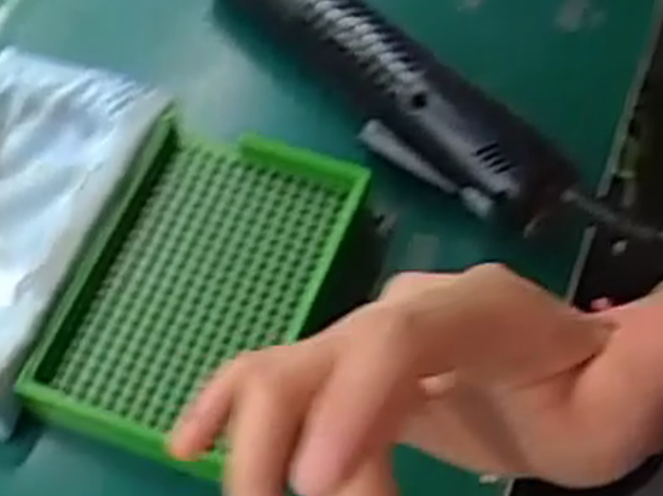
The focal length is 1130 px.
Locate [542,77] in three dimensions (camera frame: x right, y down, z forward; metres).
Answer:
(0.097, -0.078, 0.545)

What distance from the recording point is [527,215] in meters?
0.450

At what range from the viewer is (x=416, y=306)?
0.251 metres

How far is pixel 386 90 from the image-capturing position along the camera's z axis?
465 millimetres

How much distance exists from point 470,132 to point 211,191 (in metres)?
0.106

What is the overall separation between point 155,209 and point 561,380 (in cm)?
23.0

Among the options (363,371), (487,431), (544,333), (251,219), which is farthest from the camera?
(251,219)

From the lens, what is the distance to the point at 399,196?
0.469 meters

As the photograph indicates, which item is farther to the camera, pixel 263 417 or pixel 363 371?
pixel 263 417

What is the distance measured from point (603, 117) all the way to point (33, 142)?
273 millimetres

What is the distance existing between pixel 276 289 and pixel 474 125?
0.326 feet

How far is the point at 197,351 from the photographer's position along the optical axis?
0.425 metres

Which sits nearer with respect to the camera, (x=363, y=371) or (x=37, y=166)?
(x=363, y=371)

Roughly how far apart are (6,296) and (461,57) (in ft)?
0.776

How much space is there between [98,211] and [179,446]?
0.186 m

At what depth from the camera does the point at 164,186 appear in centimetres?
46.5

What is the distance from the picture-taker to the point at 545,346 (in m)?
0.270

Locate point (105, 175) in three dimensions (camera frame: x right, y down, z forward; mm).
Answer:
(-92, -29, 458)

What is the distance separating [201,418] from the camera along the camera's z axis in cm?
29.1

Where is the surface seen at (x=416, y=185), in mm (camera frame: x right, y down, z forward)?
(34, -25, 464)

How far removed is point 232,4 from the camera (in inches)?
20.21

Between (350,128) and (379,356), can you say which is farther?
(350,128)

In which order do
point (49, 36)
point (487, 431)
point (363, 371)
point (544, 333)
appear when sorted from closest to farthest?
point (363, 371) → point (544, 333) → point (487, 431) → point (49, 36)
